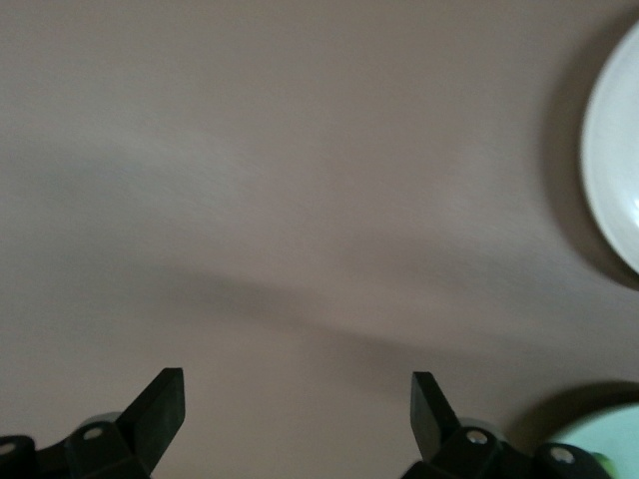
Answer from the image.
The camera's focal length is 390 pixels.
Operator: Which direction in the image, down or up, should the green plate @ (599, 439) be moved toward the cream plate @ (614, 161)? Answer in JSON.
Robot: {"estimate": "up"}
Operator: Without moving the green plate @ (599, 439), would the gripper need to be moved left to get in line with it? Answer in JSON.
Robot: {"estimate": false}
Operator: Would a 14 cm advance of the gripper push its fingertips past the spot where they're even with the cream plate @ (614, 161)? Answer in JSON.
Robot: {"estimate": true}
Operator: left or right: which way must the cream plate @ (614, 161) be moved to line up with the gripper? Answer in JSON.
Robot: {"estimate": "left"}
